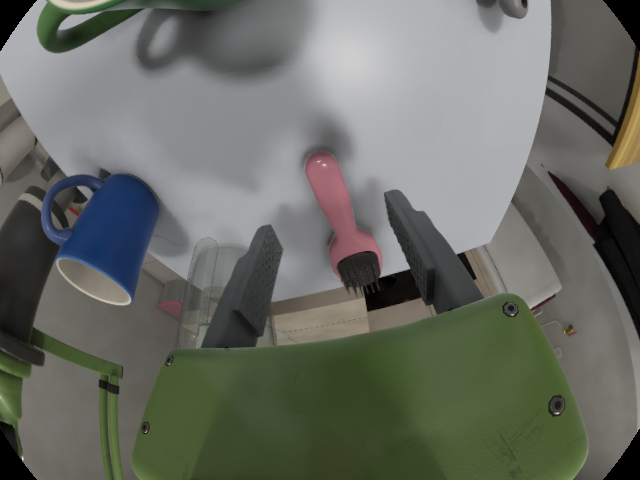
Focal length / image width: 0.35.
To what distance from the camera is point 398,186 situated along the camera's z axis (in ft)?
0.670

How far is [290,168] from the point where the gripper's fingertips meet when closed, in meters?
0.062

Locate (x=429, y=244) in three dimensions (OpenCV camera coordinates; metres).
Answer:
(0.042, 0.002, 0.078)

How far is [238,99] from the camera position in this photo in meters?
0.123

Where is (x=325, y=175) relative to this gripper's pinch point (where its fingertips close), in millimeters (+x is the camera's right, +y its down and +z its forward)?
(-2, -35, 19)

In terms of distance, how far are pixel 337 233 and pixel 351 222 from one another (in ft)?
0.063

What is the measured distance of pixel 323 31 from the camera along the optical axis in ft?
0.308

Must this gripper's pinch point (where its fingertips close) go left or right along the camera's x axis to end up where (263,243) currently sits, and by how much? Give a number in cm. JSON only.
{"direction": "left", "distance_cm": 3.9}

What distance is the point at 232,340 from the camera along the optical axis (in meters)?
0.078

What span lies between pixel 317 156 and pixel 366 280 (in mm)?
204

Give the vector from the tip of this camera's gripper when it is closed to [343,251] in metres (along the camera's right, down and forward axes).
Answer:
(0.020, 0.027, 0.103)

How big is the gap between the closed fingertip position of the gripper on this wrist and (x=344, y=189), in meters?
0.047

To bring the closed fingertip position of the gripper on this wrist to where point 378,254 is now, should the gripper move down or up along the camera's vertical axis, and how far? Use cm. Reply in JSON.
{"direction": "down", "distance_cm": 3.2}

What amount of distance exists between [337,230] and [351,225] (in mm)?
15

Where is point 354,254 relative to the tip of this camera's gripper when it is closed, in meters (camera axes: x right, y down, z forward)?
(0.033, 0.031, 0.109)

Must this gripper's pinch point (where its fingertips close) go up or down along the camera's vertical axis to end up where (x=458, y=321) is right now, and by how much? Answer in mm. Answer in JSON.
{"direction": "down", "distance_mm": 31}

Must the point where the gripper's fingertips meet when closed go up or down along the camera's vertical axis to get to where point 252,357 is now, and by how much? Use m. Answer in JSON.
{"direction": "down", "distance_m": 0.043}

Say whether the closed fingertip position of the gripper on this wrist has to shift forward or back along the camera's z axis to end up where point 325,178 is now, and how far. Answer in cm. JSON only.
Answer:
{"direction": "forward", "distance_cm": 2.1}

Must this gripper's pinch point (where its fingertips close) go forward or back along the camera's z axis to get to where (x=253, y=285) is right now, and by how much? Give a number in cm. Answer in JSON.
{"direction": "back", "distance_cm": 4.4}

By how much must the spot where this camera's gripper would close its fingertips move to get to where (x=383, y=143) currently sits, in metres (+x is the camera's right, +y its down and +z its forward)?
(0.045, -0.064, 0.020)
